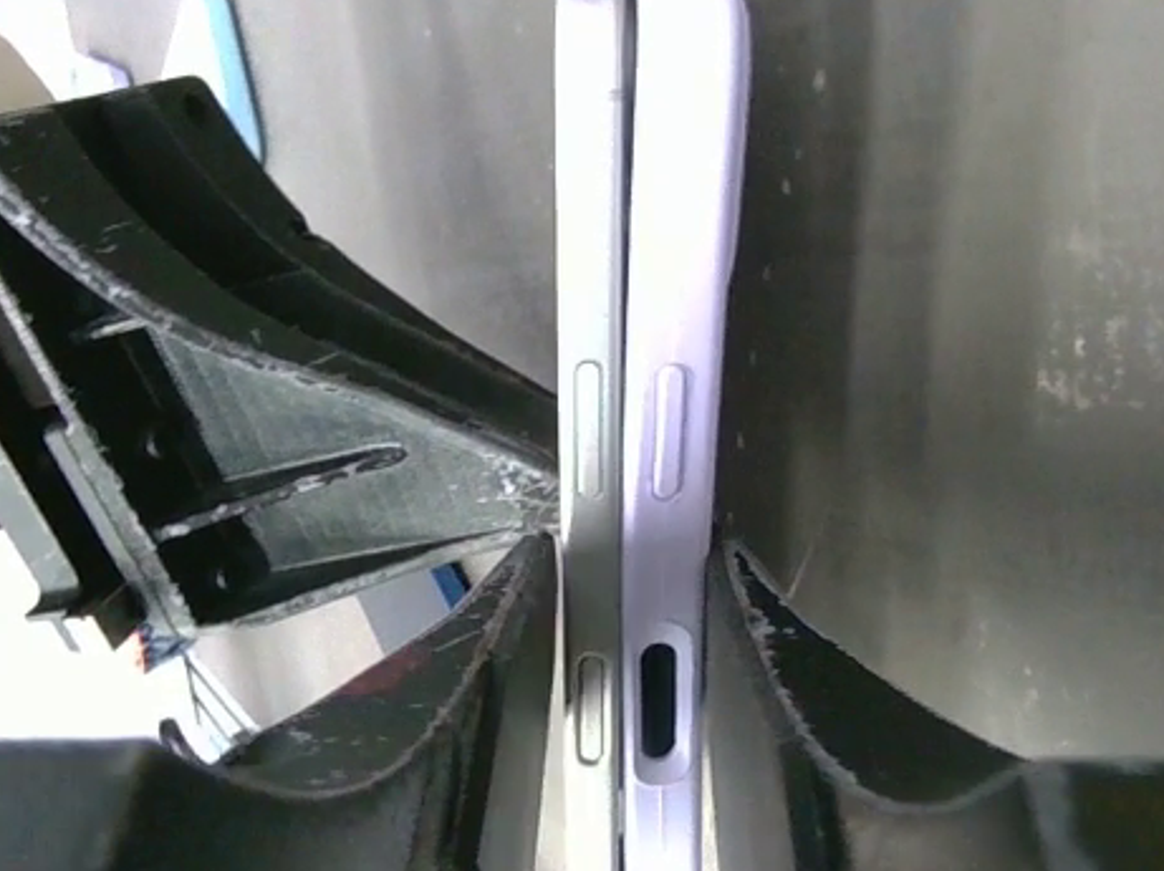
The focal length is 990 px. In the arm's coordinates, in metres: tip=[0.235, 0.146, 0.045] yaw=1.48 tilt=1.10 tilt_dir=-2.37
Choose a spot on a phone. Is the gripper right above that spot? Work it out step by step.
Phone: pixel (594, 13)
Going straight down, the gripper lands at: (788, 514)
Offset right in the image ≈ 0.013 m (measured in the arm's xy plane; from this camera angle, the point appears left of the landing spot)
Offset up in the image ≈ 0.074 m
Image right, in the arm's axes = (cos(yaw), sin(yaw)) = (cos(1.48), sin(1.48)) = (0.091, 0.996)
Image up, in the arm's axes = (-sin(yaw), cos(yaw)) = (-0.996, 0.091)
Move = offset right · image right + offset up · image up = 0.013 · (0.091, 0.996) + 0.074 · (-0.996, 0.091) = (-0.073, 0.020) m
Target = tip + move = (0.235, 0.146) + (-0.073, 0.020) = (0.162, 0.166) m
Distance to move = √((-0.073)² + 0.020²) = 0.076 m
Lined up (within 0.02 m)? 0.076 ≥ 0.02, so no
